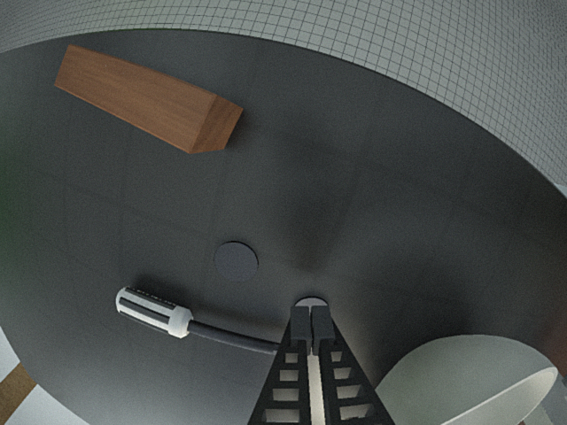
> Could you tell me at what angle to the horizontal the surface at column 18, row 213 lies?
0 deg.
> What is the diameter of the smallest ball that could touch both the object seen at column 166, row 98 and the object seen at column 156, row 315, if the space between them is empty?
4 inches.
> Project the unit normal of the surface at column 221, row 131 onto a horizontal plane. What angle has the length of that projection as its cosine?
0 deg.
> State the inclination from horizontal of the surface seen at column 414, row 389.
71 deg.
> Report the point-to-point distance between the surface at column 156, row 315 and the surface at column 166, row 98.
5 inches.
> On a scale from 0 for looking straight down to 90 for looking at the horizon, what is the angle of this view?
17 deg.
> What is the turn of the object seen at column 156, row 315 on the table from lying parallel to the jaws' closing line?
13 deg.
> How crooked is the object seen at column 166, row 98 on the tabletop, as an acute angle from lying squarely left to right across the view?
28 deg.
